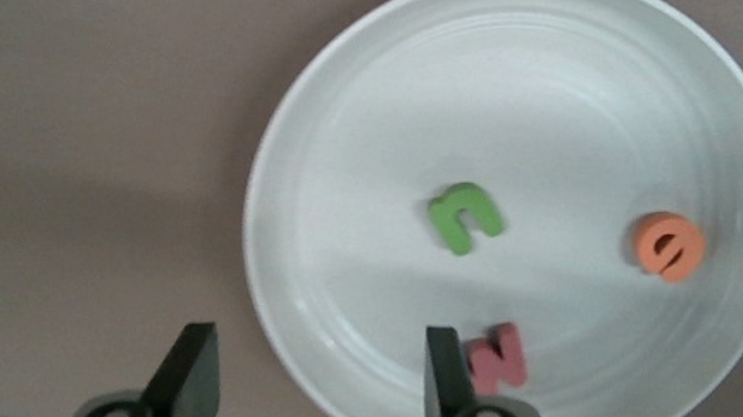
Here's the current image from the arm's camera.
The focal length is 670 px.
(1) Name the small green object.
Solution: It is a toy letter shaped like a lowercase n.
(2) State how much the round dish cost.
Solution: The photo doesn't show what the round dish cost, so I can't tell.
(3) I need the approach-axis distance from the fingertips to the beige plate at pixel column 502, row 85. (in m)
Solution: 0.10 m from the fingertips.
(4) Camera view: the beige plate at pixel column 502, row 85 left or right of the gripper?
Solution: Right.
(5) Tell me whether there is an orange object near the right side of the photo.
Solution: Yes, there is an orange letter near the right side.
